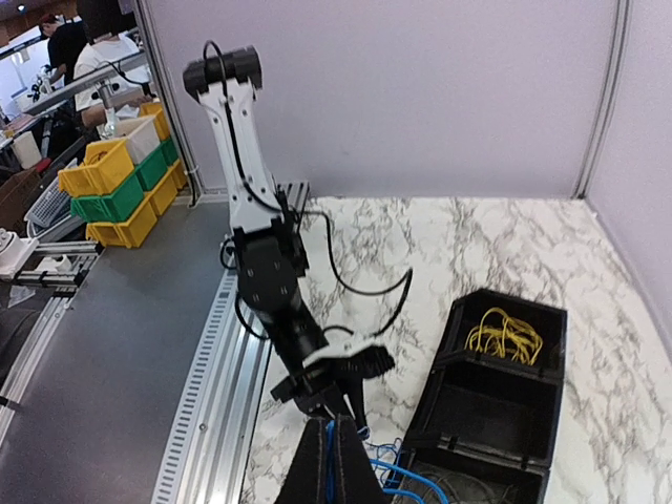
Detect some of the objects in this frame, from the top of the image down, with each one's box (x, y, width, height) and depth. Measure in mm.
1. yellow plastic bin: [141, 102, 29, 40], 849 mm
2. white plastic bin: [117, 118, 43, 48], 742 mm
3. white plastic bin: [13, 131, 29, 38], 2160 mm
4. green plastic bin: [161, 138, 17, 29], 865 mm
5. yellow plastic bin: [59, 140, 75, 57], 646 mm
6. green plastic bin: [135, 146, 32, 45], 811 mm
7. yellow plastic bin: [171, 160, 16, 30], 924 mm
8. yellow plastic bin: [147, 164, 31, 52], 871 mm
9. green plastic bin: [71, 172, 73, 51], 699 mm
10. yellow plastic bin: [86, 197, 72, 51], 751 mm
11. black compartment box: [435, 289, 132, 92], 529 mm
12. yellow cable: [464, 307, 79, 58], 468 mm
13. black compartment box: [406, 358, 156, 109], 443 mm
14. black compartment box: [399, 445, 150, 59], 373 mm

